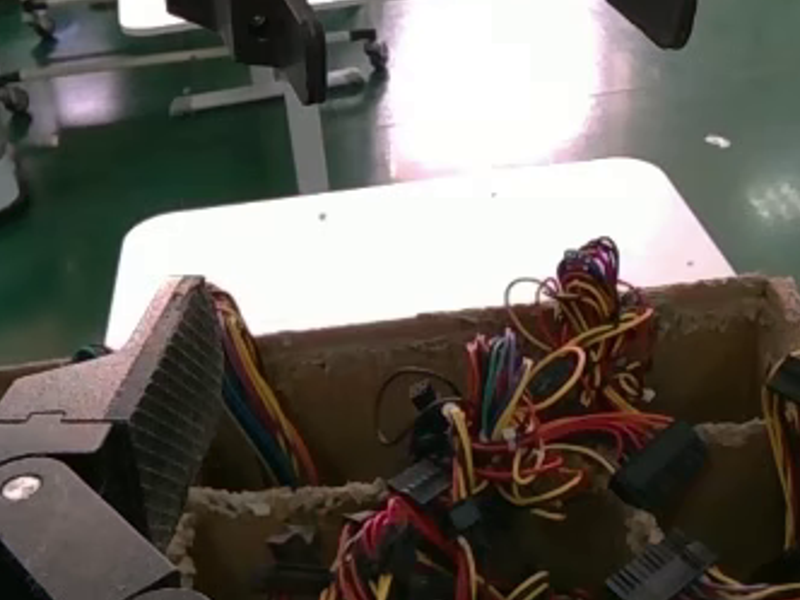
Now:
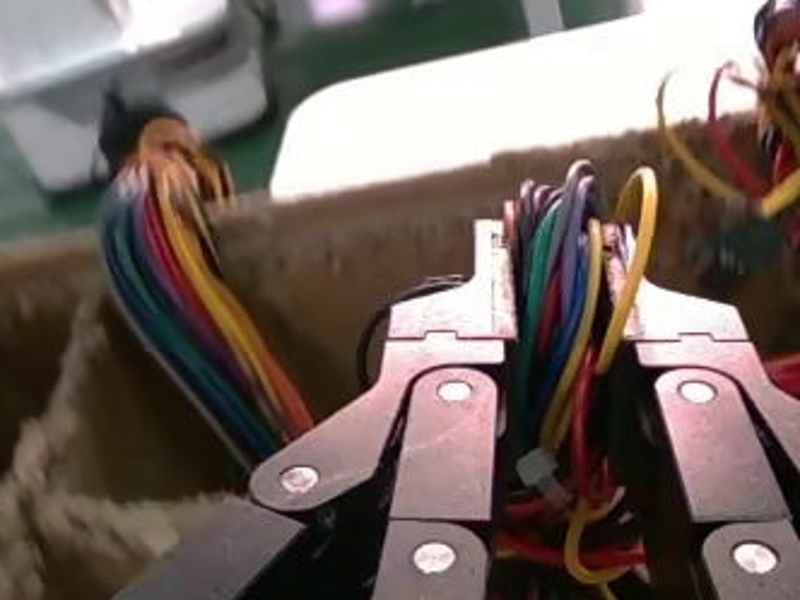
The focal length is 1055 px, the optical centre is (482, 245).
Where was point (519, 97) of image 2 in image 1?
[326, 237]
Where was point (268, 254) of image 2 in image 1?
[285, 363]
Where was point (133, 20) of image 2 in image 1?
out of view
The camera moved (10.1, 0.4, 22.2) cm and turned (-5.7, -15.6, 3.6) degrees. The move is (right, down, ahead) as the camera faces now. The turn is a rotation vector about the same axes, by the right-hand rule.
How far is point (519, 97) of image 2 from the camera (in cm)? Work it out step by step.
Same point in image 1: (326, 237)
Lens distortion: small
Without the rotation = (326, 237) rotated by (5.7, 15.6, -3.6) degrees = (612, 132)
Parallax in x = 612 − 519 = 93 px
Pixels from centre = 612 − 482 = 130 px
Depth = (focal length × move right − pixels from centre × move ahead) ÷ parallax = (1055 × 10.1 − 130 × 22.2) ÷ 93 = (10655.5 − 2886) ÷ 93 = 7769.5 ÷ 93 = 83.5 cm
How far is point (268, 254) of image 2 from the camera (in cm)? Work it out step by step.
Same point in image 1: (285, 363)
Lens distortion: small
Without the rotation = (285, 363) rotated by (5.7, 15.6, -3.6) degrees = (579, 259)
Parallax in x = 579 − 268 = 311 px
Pixels from centre = 579 − 482 = 97 px
Depth = (focal length × move right − pixels from centre × move ahead) ÷ parallax = (1055 × 10.1 − 97 × 22.2) ÷ 311 = (10655.5 − 2153.4) ÷ 311 = 8502.1 ÷ 311 = 27.3 cm
